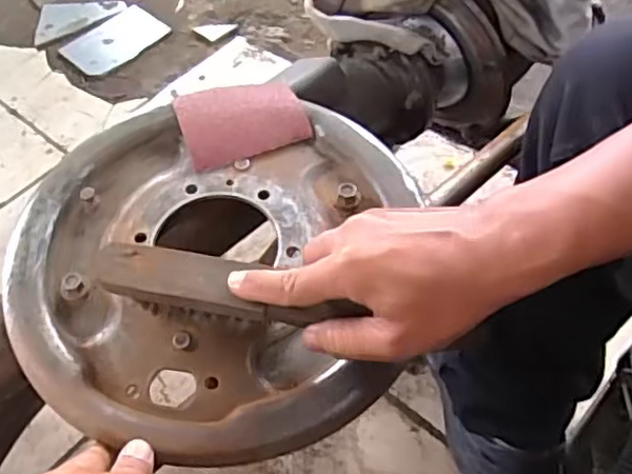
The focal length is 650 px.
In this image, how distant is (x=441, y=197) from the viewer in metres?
0.510

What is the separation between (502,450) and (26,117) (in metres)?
0.870

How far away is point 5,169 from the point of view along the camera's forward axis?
970 millimetres

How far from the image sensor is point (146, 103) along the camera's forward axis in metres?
1.054

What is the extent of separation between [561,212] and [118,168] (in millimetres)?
326

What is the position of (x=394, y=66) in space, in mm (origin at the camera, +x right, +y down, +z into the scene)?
(70, -155, 599)

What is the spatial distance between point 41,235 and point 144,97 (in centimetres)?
65.9

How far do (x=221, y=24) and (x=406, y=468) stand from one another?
836mm

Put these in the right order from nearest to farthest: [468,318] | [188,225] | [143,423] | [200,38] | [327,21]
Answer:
[468,318] < [143,423] < [188,225] < [327,21] < [200,38]

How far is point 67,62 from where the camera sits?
1112 millimetres

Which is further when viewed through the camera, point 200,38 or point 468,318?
point 200,38

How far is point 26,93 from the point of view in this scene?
1.072m

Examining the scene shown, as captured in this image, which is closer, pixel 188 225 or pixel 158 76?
pixel 188 225

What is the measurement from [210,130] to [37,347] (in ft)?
0.698

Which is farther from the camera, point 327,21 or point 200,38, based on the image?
point 200,38

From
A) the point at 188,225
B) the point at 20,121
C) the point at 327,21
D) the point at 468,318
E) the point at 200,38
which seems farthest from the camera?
the point at 200,38

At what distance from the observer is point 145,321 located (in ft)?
1.402

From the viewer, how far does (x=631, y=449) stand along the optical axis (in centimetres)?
52.3

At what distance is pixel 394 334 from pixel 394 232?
53mm

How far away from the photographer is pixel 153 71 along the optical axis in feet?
3.638

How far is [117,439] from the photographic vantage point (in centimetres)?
37.4

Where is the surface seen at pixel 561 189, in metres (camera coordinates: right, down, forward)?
(0.120, -0.024, 0.339)

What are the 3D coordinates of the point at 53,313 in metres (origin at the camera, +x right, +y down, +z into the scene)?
(-0.179, 0.052, 0.424)
